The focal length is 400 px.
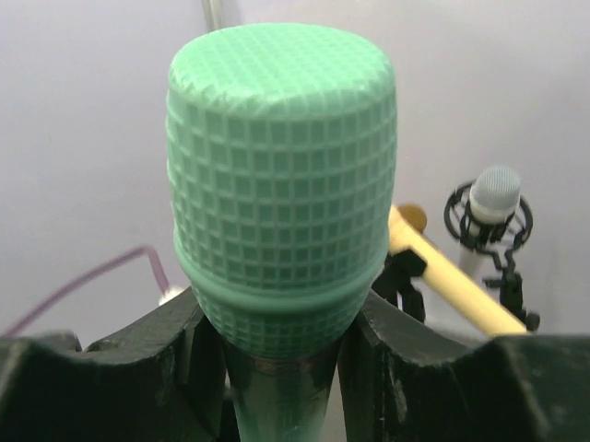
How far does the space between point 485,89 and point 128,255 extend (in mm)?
683

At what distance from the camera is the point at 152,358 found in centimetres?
6.3

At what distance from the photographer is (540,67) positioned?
51.4 centimetres

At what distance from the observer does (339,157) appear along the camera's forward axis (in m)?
0.06

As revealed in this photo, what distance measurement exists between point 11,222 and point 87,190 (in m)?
0.13

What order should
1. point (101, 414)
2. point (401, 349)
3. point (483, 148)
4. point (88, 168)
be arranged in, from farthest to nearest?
1. point (88, 168)
2. point (483, 148)
3. point (401, 349)
4. point (101, 414)

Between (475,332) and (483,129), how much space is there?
0.33 metres

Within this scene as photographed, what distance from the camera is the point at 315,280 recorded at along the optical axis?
0.233 feet

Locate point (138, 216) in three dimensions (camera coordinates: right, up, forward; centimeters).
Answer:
(-31.0, 0.8, 78.7)

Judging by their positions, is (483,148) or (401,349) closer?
(401,349)

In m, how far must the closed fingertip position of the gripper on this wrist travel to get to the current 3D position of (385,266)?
0.30

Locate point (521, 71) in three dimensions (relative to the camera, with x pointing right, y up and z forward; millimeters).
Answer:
(300, 199, 530)

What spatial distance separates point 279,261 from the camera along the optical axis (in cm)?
6.7

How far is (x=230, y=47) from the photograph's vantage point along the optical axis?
0.07 m

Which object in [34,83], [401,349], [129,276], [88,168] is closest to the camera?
[401,349]

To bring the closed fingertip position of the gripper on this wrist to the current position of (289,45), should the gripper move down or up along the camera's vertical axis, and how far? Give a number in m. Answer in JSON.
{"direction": "up", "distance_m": 0.049}

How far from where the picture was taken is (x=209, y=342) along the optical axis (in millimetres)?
93

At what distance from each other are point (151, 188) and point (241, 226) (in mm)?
792

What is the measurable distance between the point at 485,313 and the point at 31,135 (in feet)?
2.32

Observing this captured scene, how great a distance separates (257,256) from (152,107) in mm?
809

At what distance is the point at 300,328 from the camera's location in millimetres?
79

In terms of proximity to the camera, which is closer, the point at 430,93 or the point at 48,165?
the point at 430,93

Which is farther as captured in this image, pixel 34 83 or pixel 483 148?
pixel 34 83

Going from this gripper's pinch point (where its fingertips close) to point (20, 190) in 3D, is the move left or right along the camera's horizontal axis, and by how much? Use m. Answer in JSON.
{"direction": "left", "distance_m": 0.443}

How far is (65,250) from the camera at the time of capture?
0.70 metres

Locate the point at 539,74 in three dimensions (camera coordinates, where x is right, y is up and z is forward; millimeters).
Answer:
(316, 190, 516)

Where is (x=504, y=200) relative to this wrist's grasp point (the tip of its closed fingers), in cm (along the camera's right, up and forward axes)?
(22.0, 4.1, 26.1)
